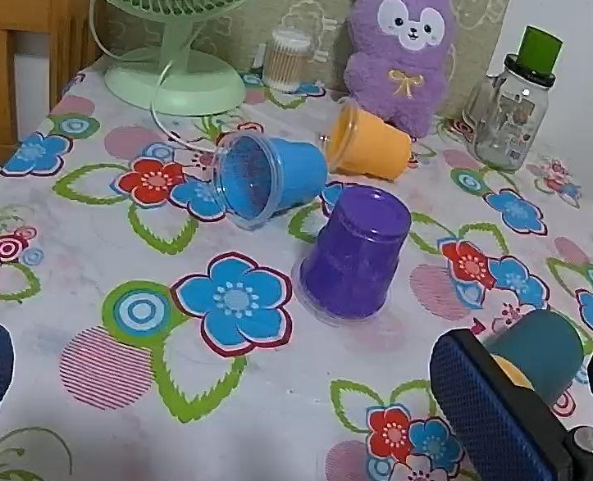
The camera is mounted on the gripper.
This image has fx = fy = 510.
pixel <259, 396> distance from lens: 29.9 centimeters.
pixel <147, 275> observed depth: 34.9 centimeters.
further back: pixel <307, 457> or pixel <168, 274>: Pixel <168, 274>.
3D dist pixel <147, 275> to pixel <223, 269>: 5.8 centimeters.
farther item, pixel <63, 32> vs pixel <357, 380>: Pixel <63, 32>.
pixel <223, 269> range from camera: 37.5 centimeters.
